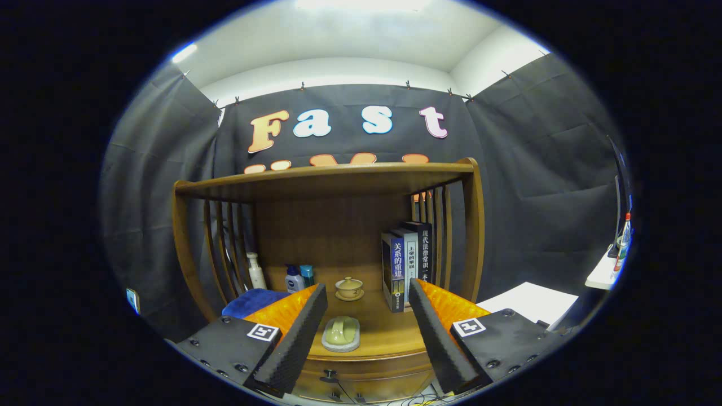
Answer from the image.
Guess how far the blue cloth @ 251,301 is from the lens. In mm, please.
Estimated at 367 millimetres.
Guess how far the small lidded teacup @ 350,287 is from the lens. In mm, please.
Estimated at 512 millimetres.
Guess how far the tabletop @ 390,332 is from the lens. In mm, please.
Estimated at 335 millimetres.
Guess how far the point at 322,133 is from the lens. In mm, please.
Estimated at 1046 millimetres.
Guess how far the cleaning brush @ 341,332 is from the lens. In mm, please.
Estimated at 288 millimetres.
Guess how far the point at 283,215 is from the lens. In mm, please.
Estimated at 605 millimetres.
